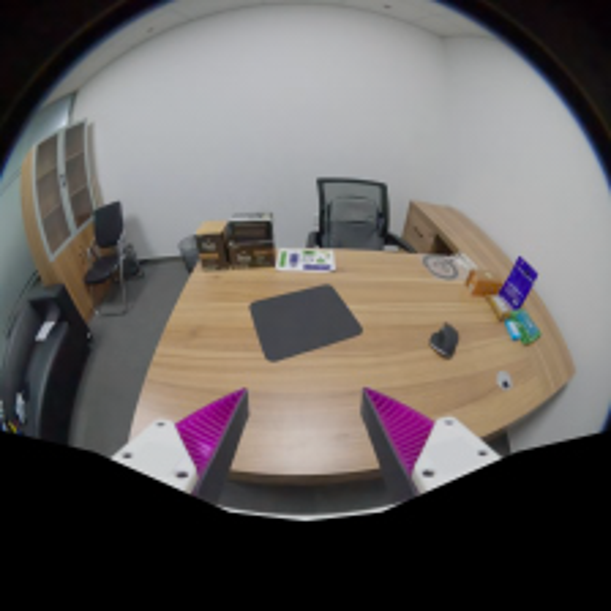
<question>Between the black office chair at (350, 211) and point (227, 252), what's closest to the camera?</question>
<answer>Point (227, 252), it seems.</answer>
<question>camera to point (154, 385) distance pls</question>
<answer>The depth is 456 mm.</answer>
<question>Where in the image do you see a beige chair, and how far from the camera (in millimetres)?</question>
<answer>I'd need a view that shows the beige chair, and this one doesn't.</answer>
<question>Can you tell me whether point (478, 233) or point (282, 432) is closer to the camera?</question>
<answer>Point (282, 432) is nearer the lens.</answer>
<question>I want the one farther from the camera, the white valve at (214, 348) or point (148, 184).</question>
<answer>There isn't a white valve in this view.</answer>
